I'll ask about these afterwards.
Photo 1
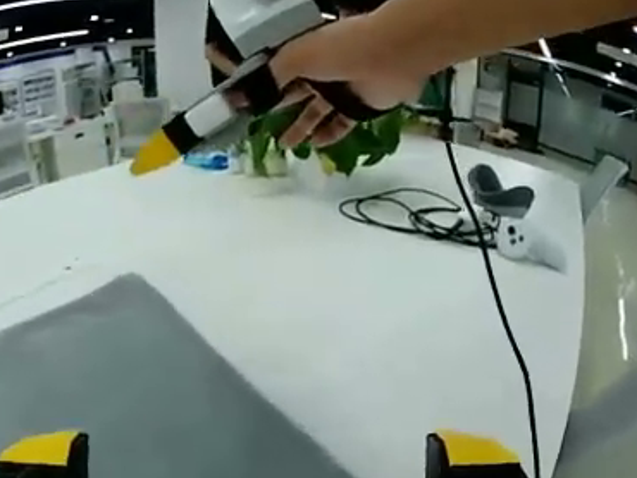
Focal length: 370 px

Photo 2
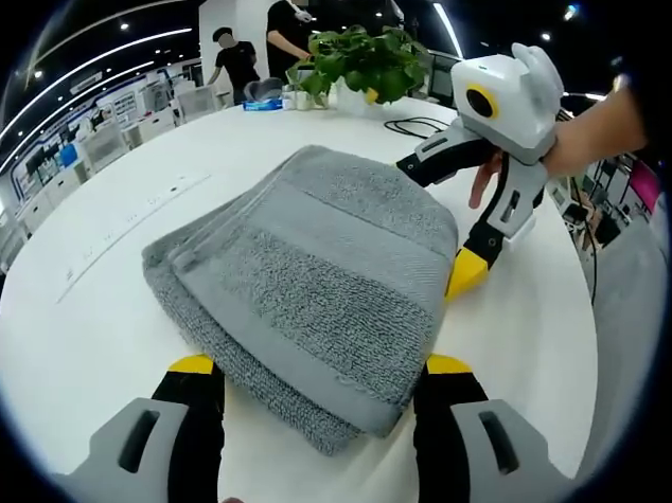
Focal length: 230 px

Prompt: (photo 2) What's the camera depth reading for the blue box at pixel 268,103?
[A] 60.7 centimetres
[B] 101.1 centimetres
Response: [A]

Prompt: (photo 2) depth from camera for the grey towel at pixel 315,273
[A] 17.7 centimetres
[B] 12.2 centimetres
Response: [B]

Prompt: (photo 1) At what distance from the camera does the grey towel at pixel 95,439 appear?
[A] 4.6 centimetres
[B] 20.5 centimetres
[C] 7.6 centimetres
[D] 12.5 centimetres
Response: [B]

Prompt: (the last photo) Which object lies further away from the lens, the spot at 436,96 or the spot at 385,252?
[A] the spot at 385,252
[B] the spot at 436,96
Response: [B]

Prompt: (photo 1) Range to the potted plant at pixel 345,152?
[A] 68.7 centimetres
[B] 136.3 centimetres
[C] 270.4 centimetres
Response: [A]

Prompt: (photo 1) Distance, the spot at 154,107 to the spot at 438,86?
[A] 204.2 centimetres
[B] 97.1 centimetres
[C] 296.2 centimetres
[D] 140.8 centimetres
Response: [A]

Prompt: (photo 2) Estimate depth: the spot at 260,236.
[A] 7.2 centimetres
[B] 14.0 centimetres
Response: [B]

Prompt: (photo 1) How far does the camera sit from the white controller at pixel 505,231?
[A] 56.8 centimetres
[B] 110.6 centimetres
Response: [A]

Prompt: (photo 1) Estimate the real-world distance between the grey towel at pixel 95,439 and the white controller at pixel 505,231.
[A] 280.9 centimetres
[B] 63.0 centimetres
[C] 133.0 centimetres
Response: [B]

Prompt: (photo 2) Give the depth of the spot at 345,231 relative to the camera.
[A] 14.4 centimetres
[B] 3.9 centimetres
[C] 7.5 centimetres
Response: [A]

